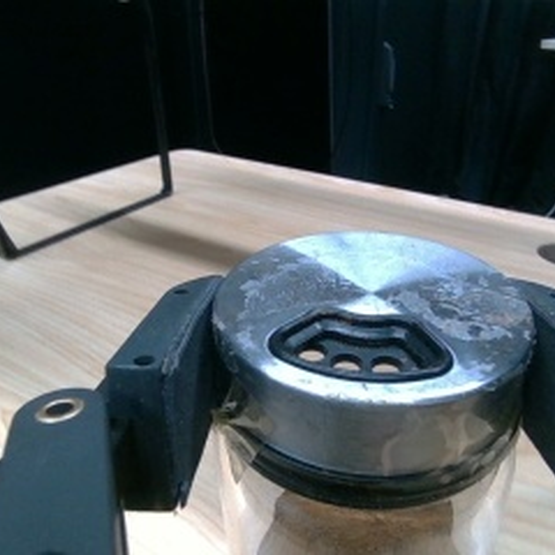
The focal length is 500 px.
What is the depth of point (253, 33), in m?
1.47
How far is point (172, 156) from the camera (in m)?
0.72
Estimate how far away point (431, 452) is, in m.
0.07
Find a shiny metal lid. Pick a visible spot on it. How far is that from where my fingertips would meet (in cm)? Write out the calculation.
Where the fingertips would meet: at (357, 306), depth ≈ 11.2 cm
Shiny metal lid: at (375, 327), depth ≈ 8.3 cm
Ahead = object depth − fingertip depth = 8.3 − 11.2 = -2.9 cm
Right of the fingertips ≈ 0.1 cm
Down from the fingertips ≈ 0.2 cm
Total distance = √(ahead² + right² + down²) = √((-2.9)² + 0.1² + 0.2²) = 2.9 cm
